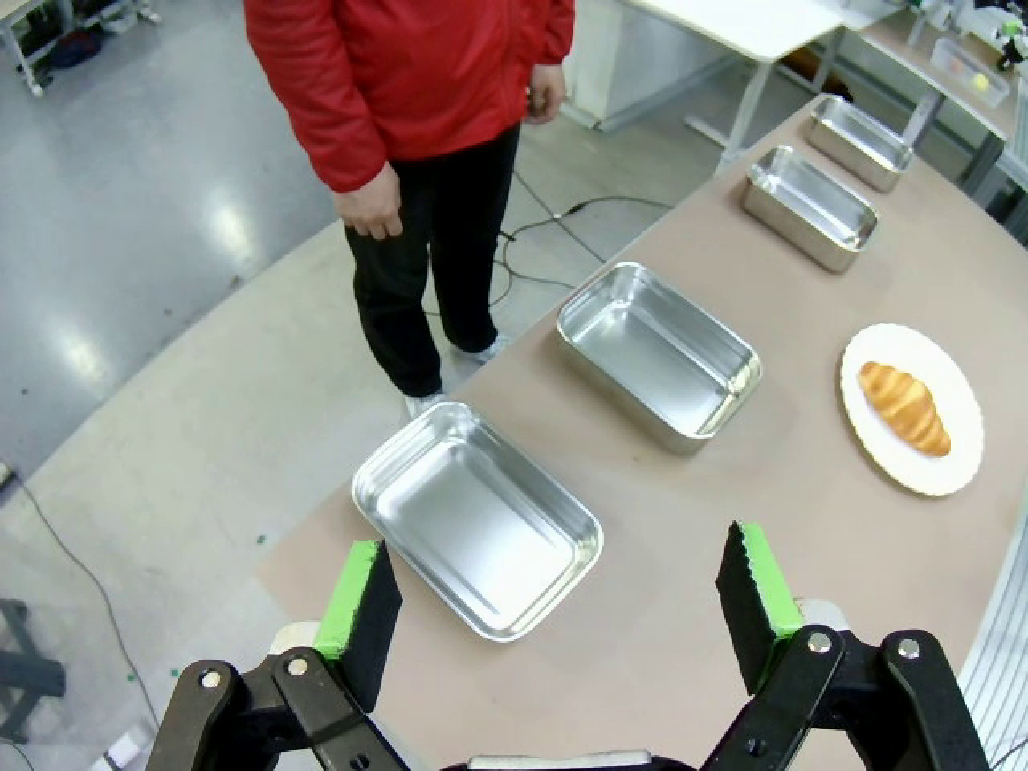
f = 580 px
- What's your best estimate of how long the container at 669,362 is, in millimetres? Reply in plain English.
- The real-world length of the container at 669,362 comes to approximately 190mm.
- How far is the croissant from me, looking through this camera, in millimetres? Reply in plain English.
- By my estimate, the croissant is 532mm from the camera.
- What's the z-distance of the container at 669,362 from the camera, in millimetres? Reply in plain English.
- The distance from the camera to the container at 669,362 is 584mm.
